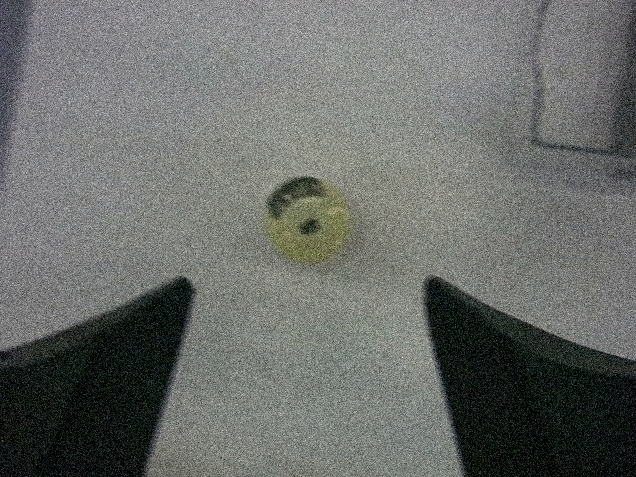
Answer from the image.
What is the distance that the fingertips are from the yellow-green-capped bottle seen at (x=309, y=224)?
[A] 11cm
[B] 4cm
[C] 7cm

C

